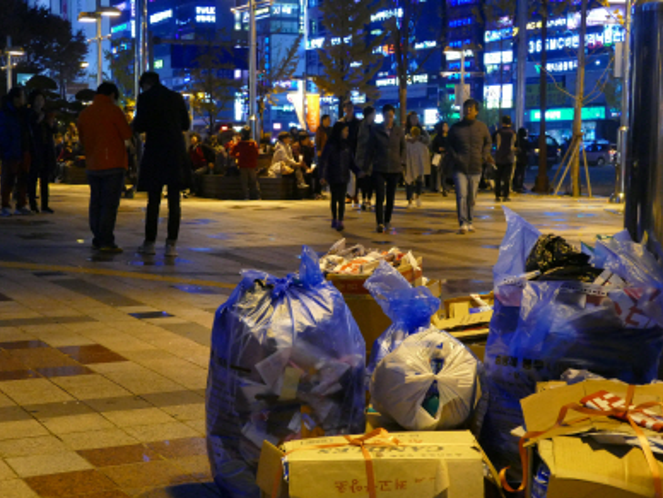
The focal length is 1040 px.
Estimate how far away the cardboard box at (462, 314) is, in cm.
485.5
